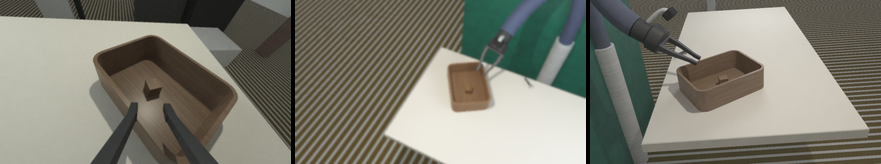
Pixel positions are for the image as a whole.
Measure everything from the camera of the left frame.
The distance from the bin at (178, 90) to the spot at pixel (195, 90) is 4 cm.
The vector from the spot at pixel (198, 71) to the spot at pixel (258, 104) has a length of 134 cm.
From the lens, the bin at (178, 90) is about 26 cm away.
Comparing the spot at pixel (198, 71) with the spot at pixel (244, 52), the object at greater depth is the spot at pixel (244, 52).
